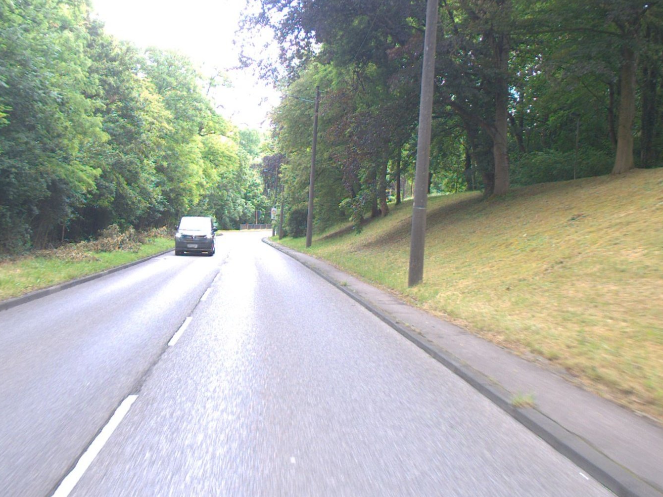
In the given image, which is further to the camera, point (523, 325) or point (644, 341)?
point (523, 325)

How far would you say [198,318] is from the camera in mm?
13021

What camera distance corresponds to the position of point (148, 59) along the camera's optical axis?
60.1 metres

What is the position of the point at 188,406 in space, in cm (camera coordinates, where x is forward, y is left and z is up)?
(675, 121, -128)

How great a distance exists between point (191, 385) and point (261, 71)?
27506 millimetres

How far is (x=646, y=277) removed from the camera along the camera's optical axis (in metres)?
12.6

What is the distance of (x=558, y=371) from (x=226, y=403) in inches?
143

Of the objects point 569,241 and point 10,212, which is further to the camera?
point 10,212

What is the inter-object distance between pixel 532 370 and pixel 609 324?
221 centimetres

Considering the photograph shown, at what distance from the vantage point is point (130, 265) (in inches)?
1096

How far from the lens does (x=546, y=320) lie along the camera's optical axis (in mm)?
11391

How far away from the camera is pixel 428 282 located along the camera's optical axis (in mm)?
18561

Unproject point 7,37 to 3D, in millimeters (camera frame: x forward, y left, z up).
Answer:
(21583, 8989, 5581)

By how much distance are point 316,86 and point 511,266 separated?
33.3m

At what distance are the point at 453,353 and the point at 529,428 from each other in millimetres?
3175

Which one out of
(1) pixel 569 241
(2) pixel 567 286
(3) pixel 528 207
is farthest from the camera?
(3) pixel 528 207

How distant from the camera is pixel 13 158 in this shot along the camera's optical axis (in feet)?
72.0

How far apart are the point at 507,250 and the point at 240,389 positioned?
14.1 m

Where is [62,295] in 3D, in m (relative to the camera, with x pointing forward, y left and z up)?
(16.66, 5.70, -0.97)

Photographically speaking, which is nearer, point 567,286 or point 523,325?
point 523,325

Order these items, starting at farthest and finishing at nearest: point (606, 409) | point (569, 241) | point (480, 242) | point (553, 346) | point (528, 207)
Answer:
point (528, 207)
point (480, 242)
point (569, 241)
point (553, 346)
point (606, 409)

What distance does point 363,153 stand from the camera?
117 feet

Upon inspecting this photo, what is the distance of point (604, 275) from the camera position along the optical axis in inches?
545
